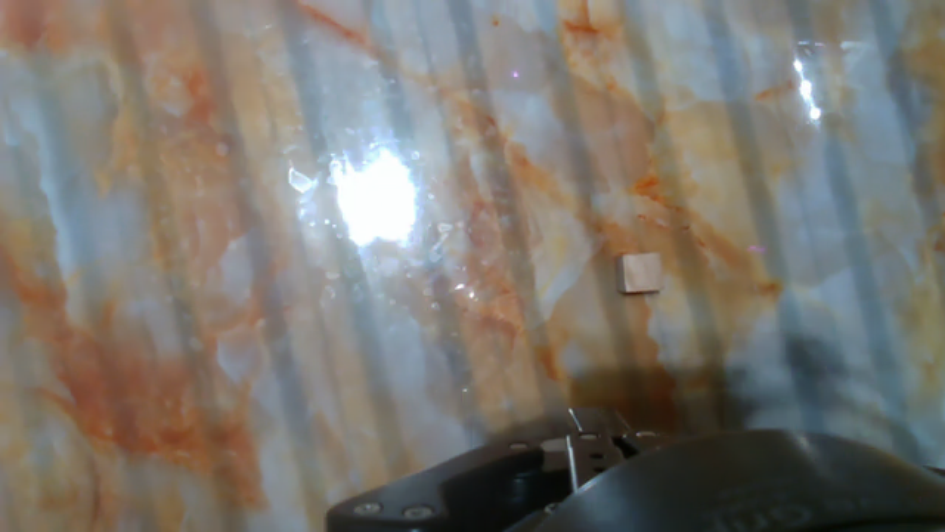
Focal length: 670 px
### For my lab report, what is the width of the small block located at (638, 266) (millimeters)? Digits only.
23

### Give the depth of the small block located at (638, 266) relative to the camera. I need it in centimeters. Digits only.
34.6

